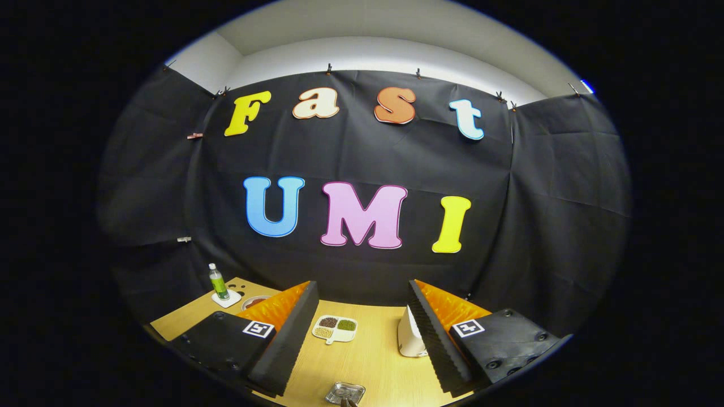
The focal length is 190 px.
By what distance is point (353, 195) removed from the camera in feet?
2.64

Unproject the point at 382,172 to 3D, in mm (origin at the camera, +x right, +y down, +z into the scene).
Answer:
(68, -196, 797)

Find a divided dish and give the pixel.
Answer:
[335, 329]

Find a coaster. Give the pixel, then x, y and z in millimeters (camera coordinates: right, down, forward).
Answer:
(228, 302), at (-633, 482, 563)

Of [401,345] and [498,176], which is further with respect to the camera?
[498,176]

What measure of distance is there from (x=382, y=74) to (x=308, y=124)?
0.53 meters

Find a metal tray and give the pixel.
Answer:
(344, 392)

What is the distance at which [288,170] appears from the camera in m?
0.80

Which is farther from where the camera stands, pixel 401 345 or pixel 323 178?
pixel 323 178

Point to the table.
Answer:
(367, 362)

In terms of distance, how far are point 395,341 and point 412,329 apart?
0.16m

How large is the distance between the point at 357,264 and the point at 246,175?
2.485 feet

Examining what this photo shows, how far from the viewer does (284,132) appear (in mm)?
777

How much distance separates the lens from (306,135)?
78.1cm

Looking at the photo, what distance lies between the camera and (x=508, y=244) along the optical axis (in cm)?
76.3

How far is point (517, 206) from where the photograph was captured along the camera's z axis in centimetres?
73.8

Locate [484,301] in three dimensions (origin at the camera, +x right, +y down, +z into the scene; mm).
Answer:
(706, 623, 815)

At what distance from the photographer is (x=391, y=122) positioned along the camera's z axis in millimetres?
769

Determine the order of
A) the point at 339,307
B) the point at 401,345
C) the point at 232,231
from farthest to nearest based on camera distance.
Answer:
the point at 232,231 > the point at 339,307 > the point at 401,345

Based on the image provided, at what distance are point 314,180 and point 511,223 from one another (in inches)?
40.35

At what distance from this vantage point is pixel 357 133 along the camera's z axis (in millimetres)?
780
